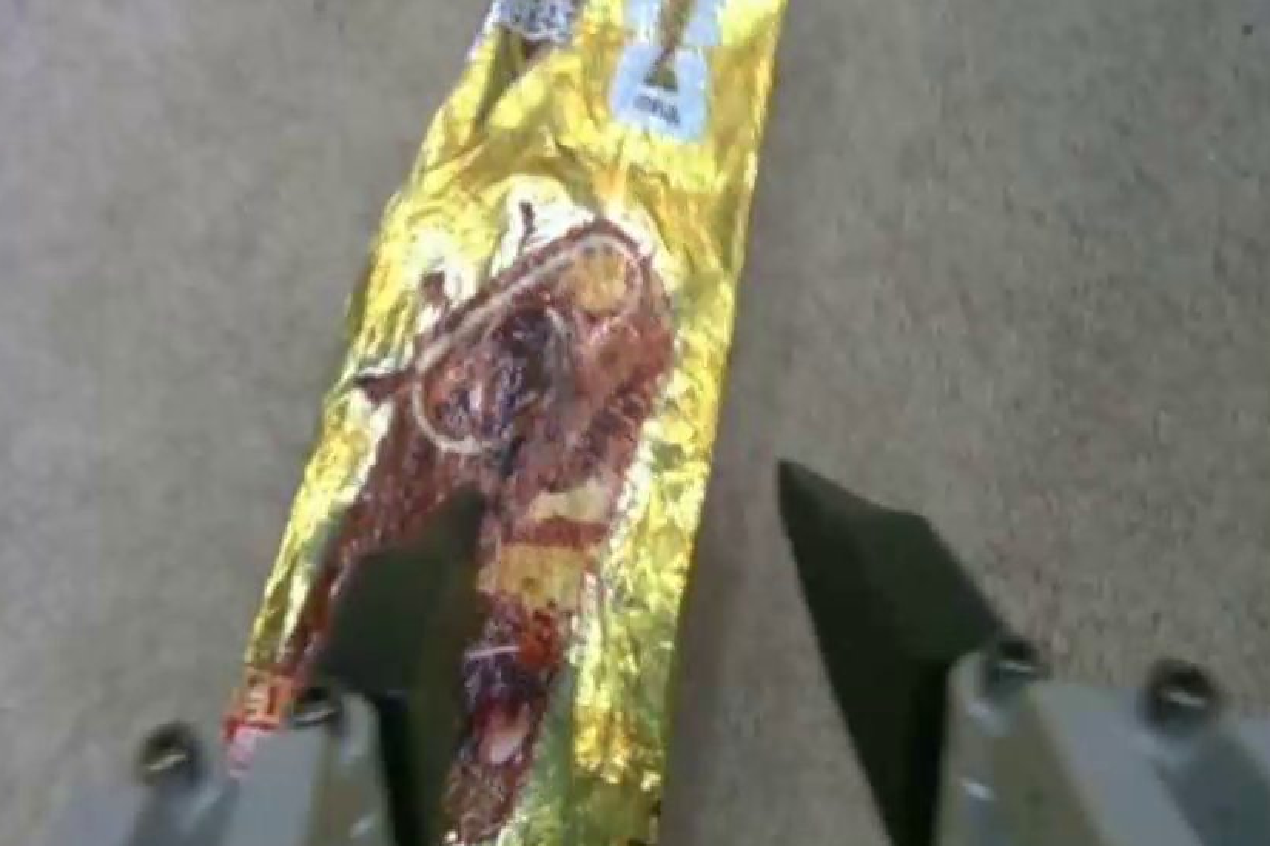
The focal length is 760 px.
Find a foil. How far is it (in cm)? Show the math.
Location: (561, 282)
Edge pixels: (323, 411), (710, 470)
Size in pixels = √((710 - 323)² + (470 - 411)²) = 391 px
Physical size ≈ 6.9 cm
Depth = focal length · physical size / size in pixels = 760 · 6.9 / 391 = 13.4 cm
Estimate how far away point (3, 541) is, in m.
0.137
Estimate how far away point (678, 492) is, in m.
0.132
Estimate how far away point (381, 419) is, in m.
0.133
